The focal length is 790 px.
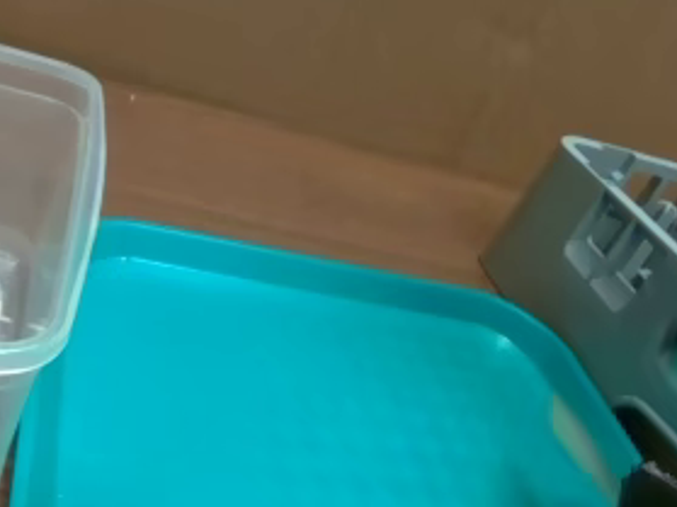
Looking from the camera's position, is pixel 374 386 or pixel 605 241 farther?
pixel 605 241

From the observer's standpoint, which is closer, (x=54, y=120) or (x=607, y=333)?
(x=54, y=120)

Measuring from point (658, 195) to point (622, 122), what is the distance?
0.14 m

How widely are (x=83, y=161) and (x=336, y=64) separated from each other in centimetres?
37.4

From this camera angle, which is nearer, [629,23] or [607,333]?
[607,333]

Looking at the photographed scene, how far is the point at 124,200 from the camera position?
450mm

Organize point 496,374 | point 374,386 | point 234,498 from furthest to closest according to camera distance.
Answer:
1. point 496,374
2. point 374,386
3. point 234,498

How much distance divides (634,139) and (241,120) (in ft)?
1.13

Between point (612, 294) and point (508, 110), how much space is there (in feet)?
0.82

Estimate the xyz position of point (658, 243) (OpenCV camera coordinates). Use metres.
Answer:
(0.168, -0.006, 0.441)

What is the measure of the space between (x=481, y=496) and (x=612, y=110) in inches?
16.90

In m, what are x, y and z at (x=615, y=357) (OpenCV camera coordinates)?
(0.149, 0.056, 0.452)

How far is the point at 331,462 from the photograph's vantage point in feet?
1.14

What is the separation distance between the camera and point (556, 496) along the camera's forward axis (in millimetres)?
388

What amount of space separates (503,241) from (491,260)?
0.053 feet

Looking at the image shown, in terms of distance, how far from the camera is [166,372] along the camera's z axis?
34.7 centimetres

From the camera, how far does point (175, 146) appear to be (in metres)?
0.53

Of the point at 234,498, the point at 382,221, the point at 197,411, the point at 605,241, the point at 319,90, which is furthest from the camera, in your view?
the point at 319,90

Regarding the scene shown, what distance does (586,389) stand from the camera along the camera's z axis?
452 mm

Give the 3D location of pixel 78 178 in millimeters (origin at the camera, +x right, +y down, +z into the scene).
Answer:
(-87, -25, 256)

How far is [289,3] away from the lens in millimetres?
576

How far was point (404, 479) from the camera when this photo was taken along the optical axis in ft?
1.17

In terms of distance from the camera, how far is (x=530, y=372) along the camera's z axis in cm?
46.5
